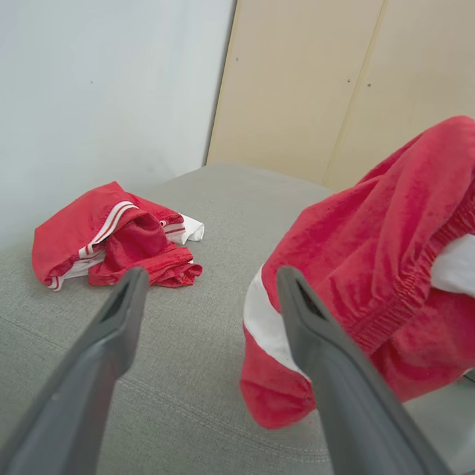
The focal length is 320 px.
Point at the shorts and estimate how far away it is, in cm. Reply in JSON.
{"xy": [375, 264], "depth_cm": 17.2}
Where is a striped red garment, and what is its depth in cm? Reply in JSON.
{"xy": [111, 238], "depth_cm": 40.1}
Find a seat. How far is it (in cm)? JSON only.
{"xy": [190, 369], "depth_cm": 33.3}
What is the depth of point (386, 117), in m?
1.221
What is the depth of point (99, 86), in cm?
81.4
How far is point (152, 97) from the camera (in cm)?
103.8
